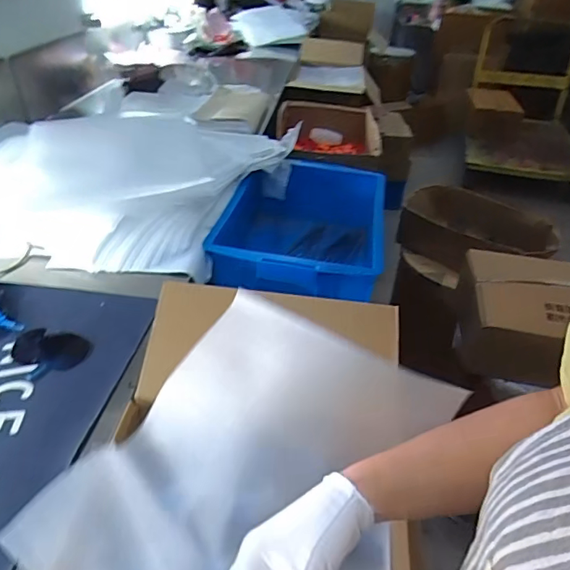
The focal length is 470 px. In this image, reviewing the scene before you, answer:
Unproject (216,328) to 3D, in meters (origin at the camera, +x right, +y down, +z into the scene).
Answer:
(-0.072, 0.046, 0.495)

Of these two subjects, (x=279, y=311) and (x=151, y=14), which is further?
(x=151, y=14)

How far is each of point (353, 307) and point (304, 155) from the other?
2.103ft

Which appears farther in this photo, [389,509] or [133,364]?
[133,364]

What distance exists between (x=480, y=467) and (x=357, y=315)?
0.25 metres

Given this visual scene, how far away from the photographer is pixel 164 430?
0.46m

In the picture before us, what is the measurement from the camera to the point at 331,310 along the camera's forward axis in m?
0.59

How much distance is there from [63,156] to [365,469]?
2.502 ft

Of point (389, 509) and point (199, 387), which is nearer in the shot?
point (389, 509)

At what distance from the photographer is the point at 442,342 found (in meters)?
1.34

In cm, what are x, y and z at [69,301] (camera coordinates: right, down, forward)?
(-30.3, 2.3, 65.9)

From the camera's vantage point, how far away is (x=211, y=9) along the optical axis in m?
2.33

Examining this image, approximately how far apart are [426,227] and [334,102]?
50.8 centimetres

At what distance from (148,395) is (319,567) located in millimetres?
289

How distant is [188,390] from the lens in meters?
0.47

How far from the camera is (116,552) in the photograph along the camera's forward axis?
349mm

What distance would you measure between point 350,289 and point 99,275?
404mm

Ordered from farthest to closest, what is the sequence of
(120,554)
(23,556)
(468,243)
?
(468,243), (120,554), (23,556)

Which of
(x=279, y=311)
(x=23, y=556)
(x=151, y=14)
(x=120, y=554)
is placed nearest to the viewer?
(x=23, y=556)

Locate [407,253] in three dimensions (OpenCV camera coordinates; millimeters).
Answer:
(397, -101, 1523)

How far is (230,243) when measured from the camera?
3.463ft

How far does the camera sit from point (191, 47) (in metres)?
1.88

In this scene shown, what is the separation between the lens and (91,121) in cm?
93.2
